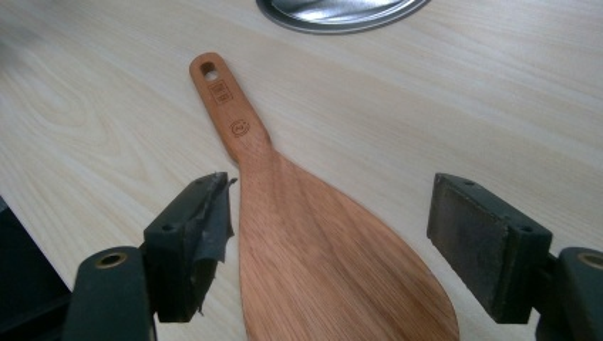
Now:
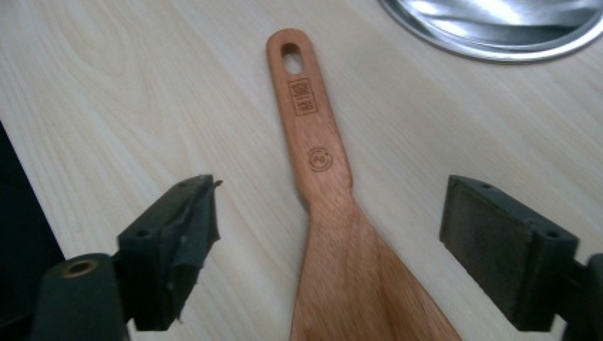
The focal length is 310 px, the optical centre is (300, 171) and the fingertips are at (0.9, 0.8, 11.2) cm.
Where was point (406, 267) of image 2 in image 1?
[321, 180]
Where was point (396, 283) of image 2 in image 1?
[317, 195]
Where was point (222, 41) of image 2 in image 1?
[157, 79]
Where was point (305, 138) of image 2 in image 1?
[226, 117]
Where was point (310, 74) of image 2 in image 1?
[224, 76]
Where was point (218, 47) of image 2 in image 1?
[154, 83]
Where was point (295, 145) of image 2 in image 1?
[219, 125]
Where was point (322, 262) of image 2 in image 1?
[254, 197]
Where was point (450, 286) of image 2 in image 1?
[366, 190]
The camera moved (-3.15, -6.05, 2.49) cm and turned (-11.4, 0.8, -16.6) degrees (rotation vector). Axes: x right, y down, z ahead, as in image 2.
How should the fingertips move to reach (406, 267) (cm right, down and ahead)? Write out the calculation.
Match in image 1: (321, 180)
Lens distortion: small
Without the rotation = (321, 180) rotated by (11.4, -0.8, 16.6) degrees = (322, 124)
Parallax in y = 124 − 267 = -143 px
Pixels from centre = 124 − 171 = -47 px
Depth = (focal length × move down − pixels from centre × move ahead) ÷ parallax = (310 × (-6.05) − (-47) × 2.49) ÷ (-143) = (-1875.5 − (-117.03)) ÷ (-143) = -1758.47 ÷ (-143) = 12.3 cm
Right of the camera = (x − centre x) × depth ÷ focal length = (406 − 300) × 12.3 ÷ 310 = 4.2 cm
Down from the camera = (y − centre y) × depth ÷ focal length = (267 − 171) × 12.3 ÷ 310 = 3.8 cm
From the fingertips = (right, down, depth) − fingertips = (4.2, 3.8, 12.3) − (0.9, 0.8, 11.2) = (3.3, 3.0, 1.1) cm
Would closing now pinch that exact spot? no
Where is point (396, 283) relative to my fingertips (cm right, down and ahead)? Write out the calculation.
Match in image 1: (317, 195)
Lens distortion: small
Without the rotation = (317, 195) rotated by (11.4, -0.8, 16.6) degrees = (314, 137)
Parallax in y = 137 − 283 = -146 px
Pixels from centre = 137 − 171 = -34 px
Depth = (focal length × move down − pixels from centre × move ahead) ÷ parallax = (310 × (-6.05) − (-34) × 2.49) ÷ (-146) = (-1875.5 − (-84.66)) ÷ (-146) = -1790.84 ÷ (-146) = 12.3 cm
Right of the camera = (x − centre x) × depth ÷ focal length = (396 − 300) × 12.3 ÷ 310 = 3.8 cm
Down from the camera = (y − centre y) × depth ÷ focal length = (283 − 171) × 12.3 ÷ 310 = 4.4 cm
From the fingertips = (right, down, depth) − fingertips = (3.8, 4.4, 12.3) − (0.9, 0.8, 11.2) = (2.9, 3.6, 1.1) cm
Would closing now pinch that exact spot? no
